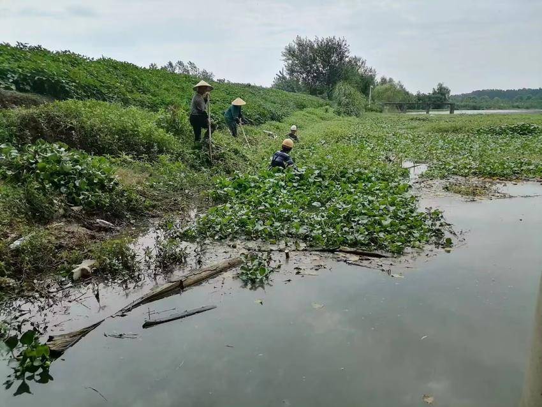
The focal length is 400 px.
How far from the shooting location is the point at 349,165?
895 cm

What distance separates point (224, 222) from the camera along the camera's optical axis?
5.70 m

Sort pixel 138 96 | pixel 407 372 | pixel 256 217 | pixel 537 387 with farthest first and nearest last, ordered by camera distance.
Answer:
pixel 138 96 → pixel 256 217 → pixel 407 372 → pixel 537 387

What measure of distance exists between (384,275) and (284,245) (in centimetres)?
137

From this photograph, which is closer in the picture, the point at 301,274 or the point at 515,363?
the point at 515,363

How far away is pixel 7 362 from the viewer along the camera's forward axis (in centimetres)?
321

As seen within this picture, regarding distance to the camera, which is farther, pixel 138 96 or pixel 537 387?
pixel 138 96

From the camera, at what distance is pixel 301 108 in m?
29.8

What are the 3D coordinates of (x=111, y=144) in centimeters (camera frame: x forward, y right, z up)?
(860, -342, 126)

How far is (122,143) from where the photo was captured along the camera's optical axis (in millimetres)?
8789

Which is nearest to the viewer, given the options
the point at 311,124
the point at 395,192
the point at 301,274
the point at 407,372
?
the point at 407,372

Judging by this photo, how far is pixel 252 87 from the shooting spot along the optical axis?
3133 centimetres

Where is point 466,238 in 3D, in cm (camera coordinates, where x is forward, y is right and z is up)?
(553, 269, -48)

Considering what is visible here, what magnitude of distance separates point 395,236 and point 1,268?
4.53 m

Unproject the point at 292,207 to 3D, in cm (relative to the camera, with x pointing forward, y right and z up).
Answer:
(617, 34, -6)

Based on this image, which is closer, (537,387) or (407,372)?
(537,387)

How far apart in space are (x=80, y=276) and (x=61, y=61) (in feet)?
35.1

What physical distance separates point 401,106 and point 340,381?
40.1m

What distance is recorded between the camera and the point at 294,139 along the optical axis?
13.9 m

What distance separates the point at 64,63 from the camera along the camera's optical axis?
494 inches

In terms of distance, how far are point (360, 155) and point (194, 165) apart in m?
4.29

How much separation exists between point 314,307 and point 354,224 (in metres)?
1.99

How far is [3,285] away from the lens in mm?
4043
